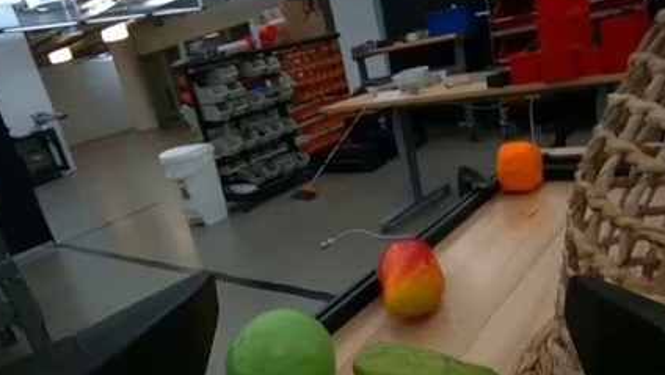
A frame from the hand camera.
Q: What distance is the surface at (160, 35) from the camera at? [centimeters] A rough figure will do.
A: 588 centimeters
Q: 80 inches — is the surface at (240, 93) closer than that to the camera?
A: no
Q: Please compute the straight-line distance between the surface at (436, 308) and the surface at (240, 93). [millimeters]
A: 3964 millimeters
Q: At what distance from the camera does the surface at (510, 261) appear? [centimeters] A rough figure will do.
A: 54 centimeters
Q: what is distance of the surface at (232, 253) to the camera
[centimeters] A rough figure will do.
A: 319 centimeters
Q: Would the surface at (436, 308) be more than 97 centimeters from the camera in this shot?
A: no
